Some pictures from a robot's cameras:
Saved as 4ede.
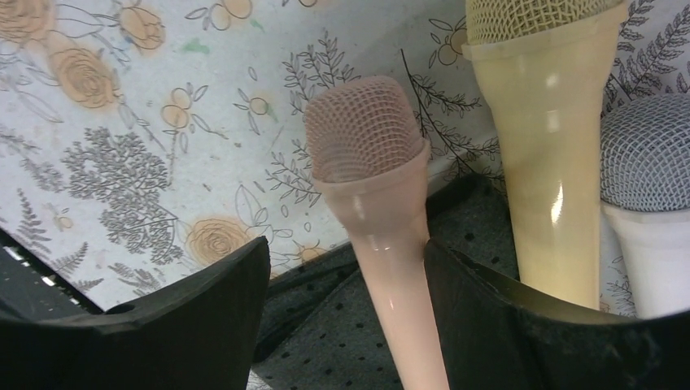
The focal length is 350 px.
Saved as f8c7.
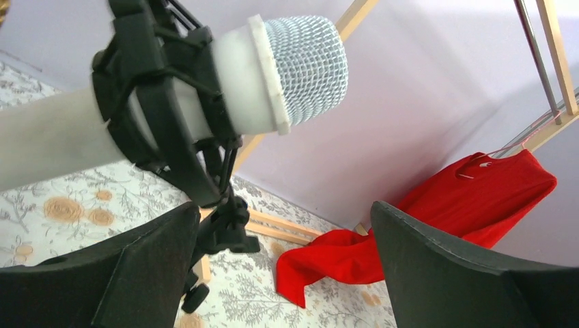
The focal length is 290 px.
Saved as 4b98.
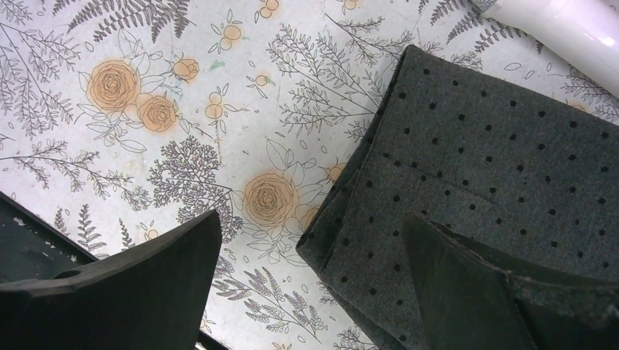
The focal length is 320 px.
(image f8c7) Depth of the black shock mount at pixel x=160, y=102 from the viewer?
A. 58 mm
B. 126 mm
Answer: B.
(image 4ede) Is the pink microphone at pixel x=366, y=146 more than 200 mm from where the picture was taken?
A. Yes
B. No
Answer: B.
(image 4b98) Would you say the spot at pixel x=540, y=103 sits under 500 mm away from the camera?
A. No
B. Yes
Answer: B.
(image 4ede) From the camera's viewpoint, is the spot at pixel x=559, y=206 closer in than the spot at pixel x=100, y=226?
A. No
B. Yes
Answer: B.
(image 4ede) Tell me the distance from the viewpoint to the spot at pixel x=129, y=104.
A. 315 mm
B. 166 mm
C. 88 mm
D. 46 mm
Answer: B.
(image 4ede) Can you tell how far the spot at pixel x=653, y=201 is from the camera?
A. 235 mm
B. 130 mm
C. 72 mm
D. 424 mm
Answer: B.
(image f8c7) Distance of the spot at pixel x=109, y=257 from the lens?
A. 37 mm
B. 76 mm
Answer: B.
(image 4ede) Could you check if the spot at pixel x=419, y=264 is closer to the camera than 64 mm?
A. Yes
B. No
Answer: B.
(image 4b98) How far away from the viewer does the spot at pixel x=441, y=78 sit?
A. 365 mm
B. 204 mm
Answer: B.
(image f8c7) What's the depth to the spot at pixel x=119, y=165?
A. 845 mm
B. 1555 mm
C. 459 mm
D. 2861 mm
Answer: C.
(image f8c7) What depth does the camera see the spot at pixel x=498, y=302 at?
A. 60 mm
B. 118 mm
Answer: A.
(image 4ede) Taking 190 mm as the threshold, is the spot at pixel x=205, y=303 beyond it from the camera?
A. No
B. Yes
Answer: A.
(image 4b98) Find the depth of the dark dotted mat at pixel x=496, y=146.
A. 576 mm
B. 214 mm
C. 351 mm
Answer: B.
